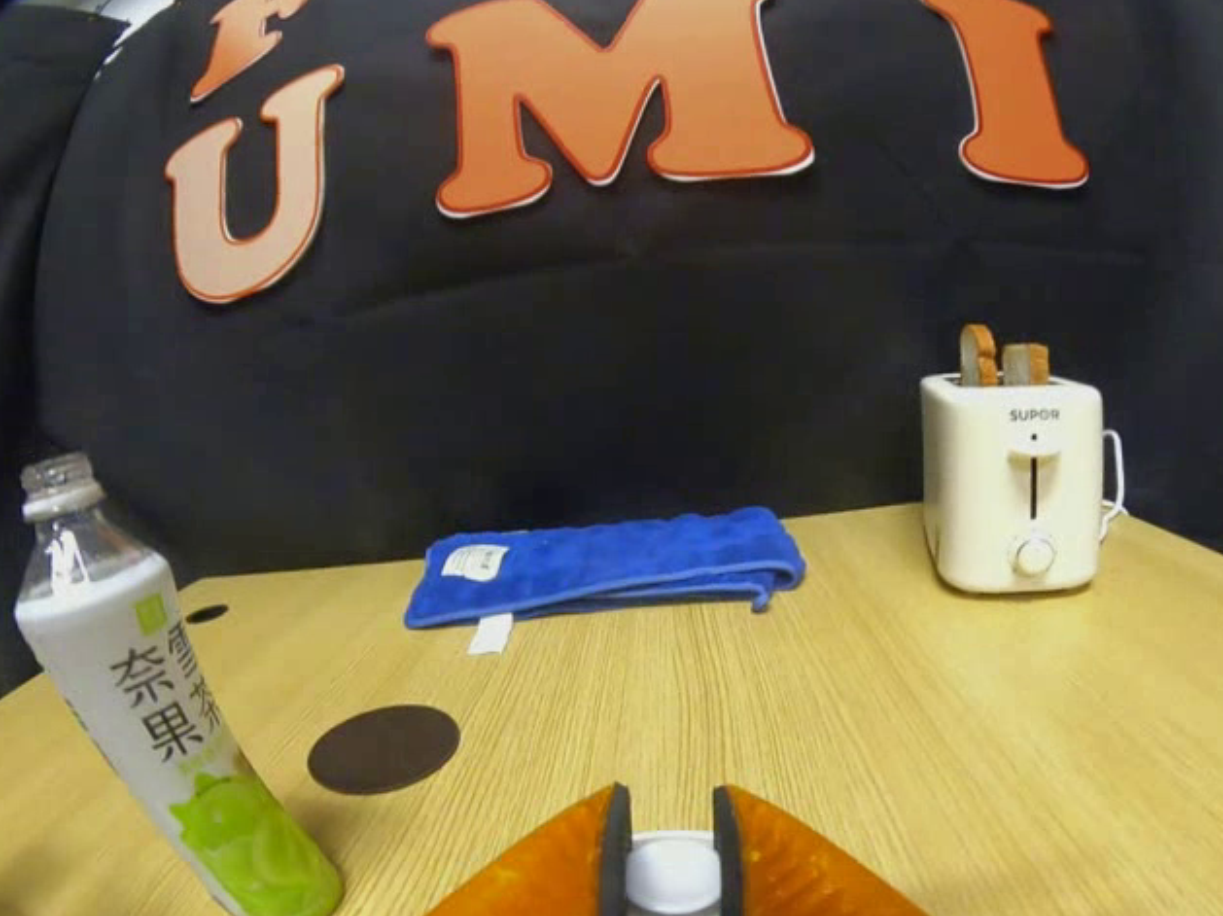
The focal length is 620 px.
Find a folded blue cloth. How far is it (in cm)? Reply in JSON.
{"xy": [603, 563], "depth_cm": 55.0}
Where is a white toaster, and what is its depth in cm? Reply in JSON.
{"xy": [1015, 479], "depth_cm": 38.7}
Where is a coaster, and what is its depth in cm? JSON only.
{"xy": [382, 749], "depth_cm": 31.6}
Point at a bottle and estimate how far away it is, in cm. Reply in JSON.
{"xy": [160, 706], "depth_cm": 11.7}
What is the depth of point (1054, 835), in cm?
18.5
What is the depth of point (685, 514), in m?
0.671
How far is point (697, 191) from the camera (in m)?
0.530
